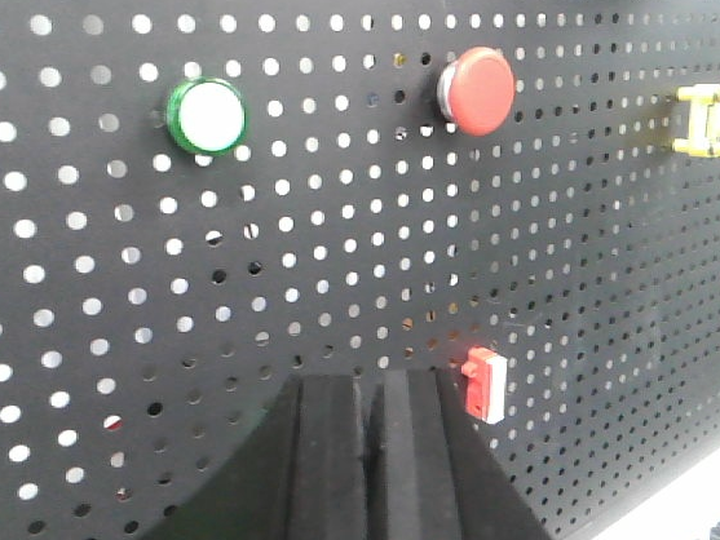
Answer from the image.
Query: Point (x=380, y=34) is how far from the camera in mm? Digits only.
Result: 276
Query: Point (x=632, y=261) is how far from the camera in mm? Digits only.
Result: 425
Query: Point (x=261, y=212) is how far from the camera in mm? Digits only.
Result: 262
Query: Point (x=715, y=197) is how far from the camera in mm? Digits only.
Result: 470
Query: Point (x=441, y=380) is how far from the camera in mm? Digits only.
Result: 106
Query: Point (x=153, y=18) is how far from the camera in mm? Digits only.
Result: 224
